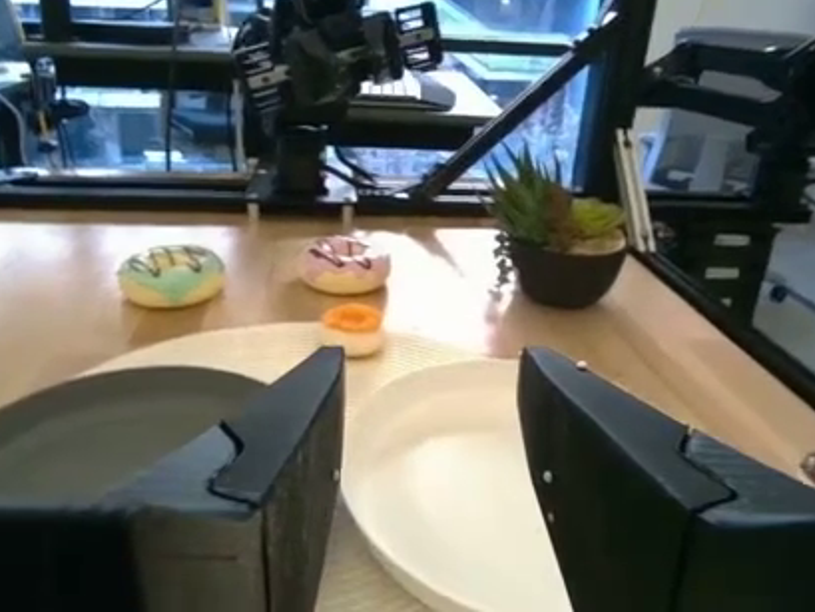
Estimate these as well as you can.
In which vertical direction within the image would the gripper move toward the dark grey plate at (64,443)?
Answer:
Down.
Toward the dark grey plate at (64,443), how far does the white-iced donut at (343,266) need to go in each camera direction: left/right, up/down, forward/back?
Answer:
14.1 centimetres left; 9.5 centimetres down; 20.5 centimetres back.
